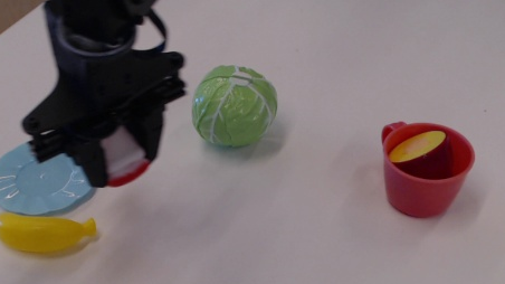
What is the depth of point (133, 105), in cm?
40.0
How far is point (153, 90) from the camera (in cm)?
39.8
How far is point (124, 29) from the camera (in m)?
0.340
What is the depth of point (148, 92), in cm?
39.7
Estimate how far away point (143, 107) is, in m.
0.400
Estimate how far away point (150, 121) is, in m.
0.403
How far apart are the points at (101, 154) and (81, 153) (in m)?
0.015
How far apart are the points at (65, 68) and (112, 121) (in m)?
0.039
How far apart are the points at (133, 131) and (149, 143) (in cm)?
2.1
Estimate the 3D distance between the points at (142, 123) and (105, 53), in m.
0.082
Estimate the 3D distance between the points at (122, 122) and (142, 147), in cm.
3.4
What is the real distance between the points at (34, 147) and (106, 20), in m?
0.094
